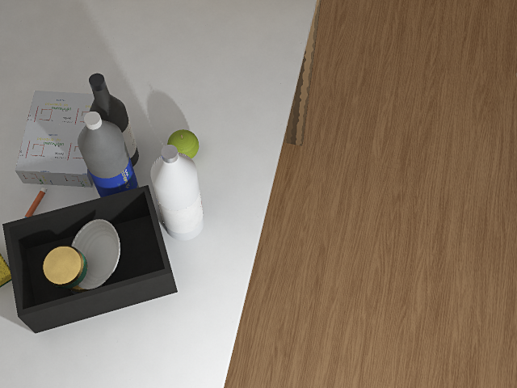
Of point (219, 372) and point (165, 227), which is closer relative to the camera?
point (219, 372)

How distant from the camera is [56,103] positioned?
162.2 cm

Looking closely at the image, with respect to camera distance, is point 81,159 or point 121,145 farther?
point 81,159

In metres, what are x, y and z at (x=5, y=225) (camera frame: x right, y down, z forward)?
(-0.508, 0.062, 1.423)

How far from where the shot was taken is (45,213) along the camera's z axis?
1.43m

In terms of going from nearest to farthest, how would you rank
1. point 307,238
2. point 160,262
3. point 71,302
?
point 71,302
point 160,262
point 307,238

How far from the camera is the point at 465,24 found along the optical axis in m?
2.77

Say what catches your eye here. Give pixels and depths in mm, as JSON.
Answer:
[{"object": "bowl", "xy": [98, 251], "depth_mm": 1465}, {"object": "bottle", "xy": [106, 156], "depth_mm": 1361}]

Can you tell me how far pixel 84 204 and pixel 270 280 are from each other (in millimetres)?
974

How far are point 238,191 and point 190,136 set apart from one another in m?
0.17

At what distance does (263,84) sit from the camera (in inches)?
67.86

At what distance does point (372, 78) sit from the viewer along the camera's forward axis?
265.3 centimetres

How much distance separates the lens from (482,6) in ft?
9.23

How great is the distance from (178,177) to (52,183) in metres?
0.42

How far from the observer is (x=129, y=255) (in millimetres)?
1521

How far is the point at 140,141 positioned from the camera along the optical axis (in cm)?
165.0

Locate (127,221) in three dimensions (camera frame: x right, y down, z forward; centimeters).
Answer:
(-28.8, 6.1, 155.6)

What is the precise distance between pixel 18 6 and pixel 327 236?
46.68 inches
